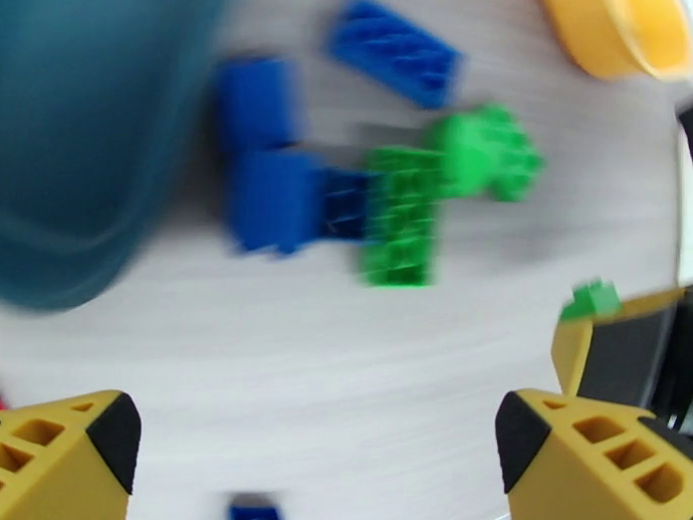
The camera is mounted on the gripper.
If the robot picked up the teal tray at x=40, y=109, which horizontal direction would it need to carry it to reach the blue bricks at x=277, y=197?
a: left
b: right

b

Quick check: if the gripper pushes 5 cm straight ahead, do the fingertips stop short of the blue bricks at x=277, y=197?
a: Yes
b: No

a

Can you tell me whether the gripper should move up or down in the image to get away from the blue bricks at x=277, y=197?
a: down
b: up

a

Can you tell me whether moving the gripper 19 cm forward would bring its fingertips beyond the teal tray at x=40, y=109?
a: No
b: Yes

b

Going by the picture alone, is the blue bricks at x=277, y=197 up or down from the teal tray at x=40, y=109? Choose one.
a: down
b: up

a

